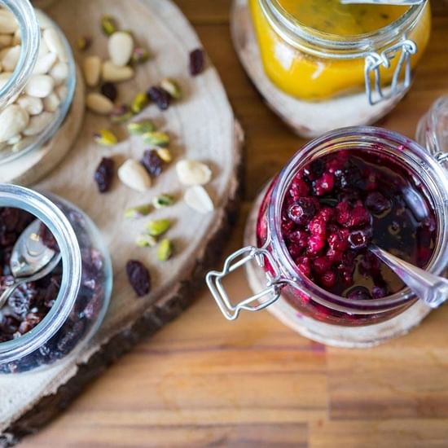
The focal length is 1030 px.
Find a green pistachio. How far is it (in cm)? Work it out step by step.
Pixel: (141, 127)
Edges: (128, 129), (154, 125)
Span in pixels = √((154 − 128)² + (129 − 125)²) = 26 px
True span ≈ 1.3 cm
Depth = focal length × true span / span in pixels = 1030 × 1.3 / 26 = 51.5 cm
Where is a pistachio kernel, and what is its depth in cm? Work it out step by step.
Pixel: (138, 211)
Edges: (125, 215), (150, 208)
Span in pixels = √((150 − 125)² + (215 − 208)²) = 26 px
True span ≈ 1.3 cm
Depth = focal length × true span / span in pixels = 1030 × 1.3 / 26 = 51.5 cm
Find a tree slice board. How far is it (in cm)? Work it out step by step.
Pixel: (322, 327)
Edges: (246, 265), (386, 340)
Span in pixels = √((386 − 246)² + (340 − 265)²) = 159 px
True span ≈ 8.1 cm
Depth = focal length × true span / span in pixels = 1030 × 8.1 / 159 = 52.5 cm
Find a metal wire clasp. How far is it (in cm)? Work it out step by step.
Pixel: (257, 297)
Edges: (216, 301), (274, 262)
Span in pixels = √((274 − 216)² + (301 − 262)²) = 70 px
True span ≈ 3.2 cm
Depth = focal length × true span / span in pixels = 1030 × 3.2 / 70 = 47.1 cm
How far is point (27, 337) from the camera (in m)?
0.465
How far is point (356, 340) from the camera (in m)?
0.519
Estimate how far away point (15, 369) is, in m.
0.486
